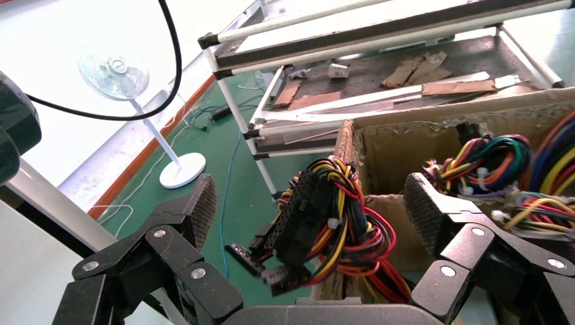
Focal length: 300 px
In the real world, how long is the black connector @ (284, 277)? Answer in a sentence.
That's around 2.2 cm.
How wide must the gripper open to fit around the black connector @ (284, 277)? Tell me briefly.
About 1.3 cm across.
